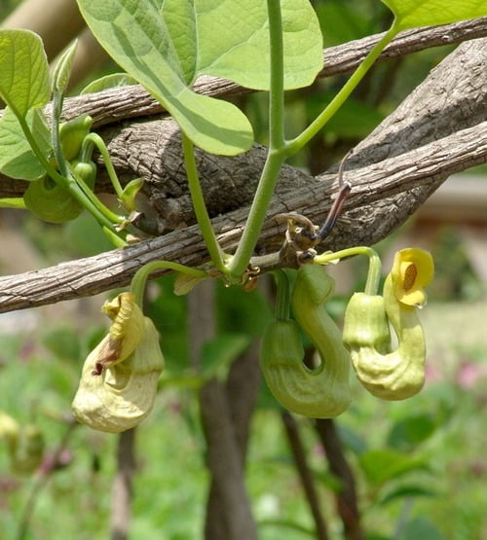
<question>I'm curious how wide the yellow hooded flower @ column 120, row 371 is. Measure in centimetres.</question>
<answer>Probably around 1.8 centimeters.</answer>
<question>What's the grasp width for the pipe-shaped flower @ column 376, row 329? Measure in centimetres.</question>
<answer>That'd be about 1.9 centimeters.</answer>
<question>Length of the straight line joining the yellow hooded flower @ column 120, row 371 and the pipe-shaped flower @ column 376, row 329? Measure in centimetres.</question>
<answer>approx 6.3 centimeters</answer>
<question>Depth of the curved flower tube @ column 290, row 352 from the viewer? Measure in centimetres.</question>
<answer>I'd say 34.9 centimeters.</answer>
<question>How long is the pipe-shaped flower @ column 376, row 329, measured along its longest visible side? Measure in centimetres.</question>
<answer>Looks like 3.7 centimeters.</answer>
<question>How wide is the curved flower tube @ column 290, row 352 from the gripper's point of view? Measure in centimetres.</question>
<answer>About 2.1 centimeters across.</answer>
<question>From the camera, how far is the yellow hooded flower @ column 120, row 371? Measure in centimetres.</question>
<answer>Roughly 33.7 centimeters.</answer>
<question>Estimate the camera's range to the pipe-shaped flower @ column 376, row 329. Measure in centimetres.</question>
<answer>Its depth is about 34.1 centimeters.</answer>
